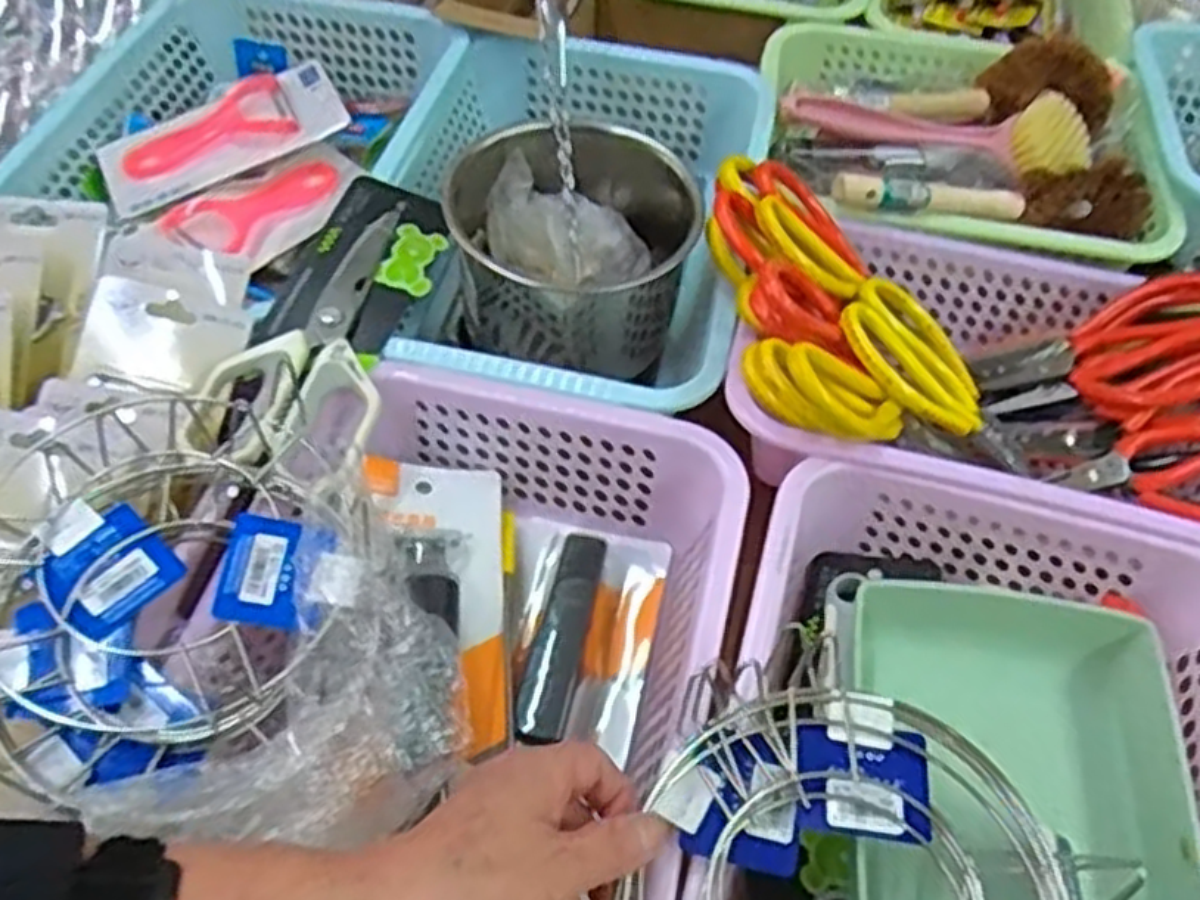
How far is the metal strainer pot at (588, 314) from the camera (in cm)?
65.3
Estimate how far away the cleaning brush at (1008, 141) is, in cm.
72.6
